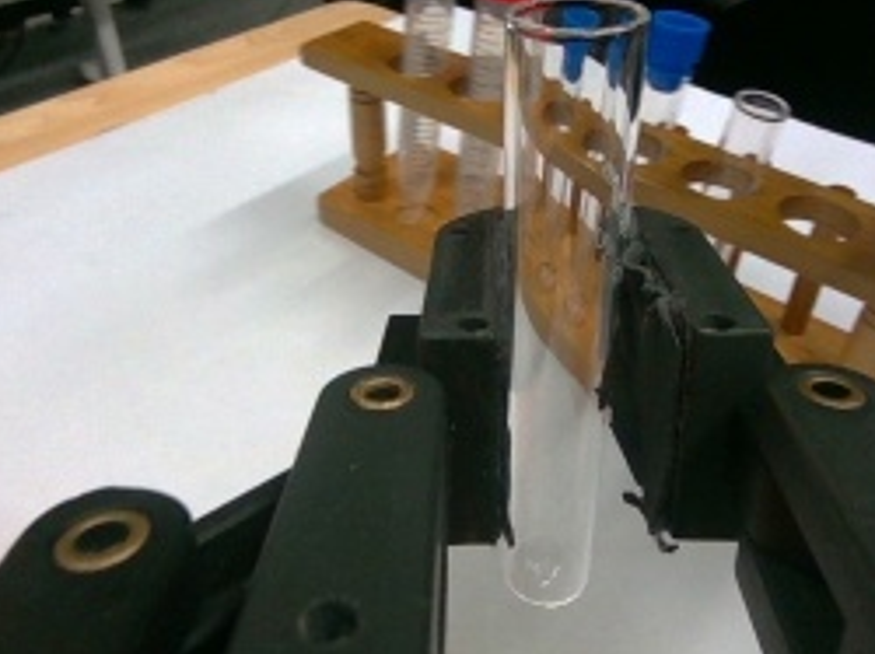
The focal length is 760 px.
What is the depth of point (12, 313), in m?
0.289
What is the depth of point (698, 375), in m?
0.074
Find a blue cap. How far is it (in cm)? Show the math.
Pixel: (677, 29)
Opposite edges: (679, 12), (679, 82)
Size in pixels = 82 − 12 = 70 px
Physical size ≈ 2.0 cm
Depth = focal length × physical size ÷ size in pixels = 760 × 2.0 ÷ 70 = 21.7 cm
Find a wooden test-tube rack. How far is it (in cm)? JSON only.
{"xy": [862, 253], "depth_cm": 20.0}
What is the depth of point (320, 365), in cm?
27.5
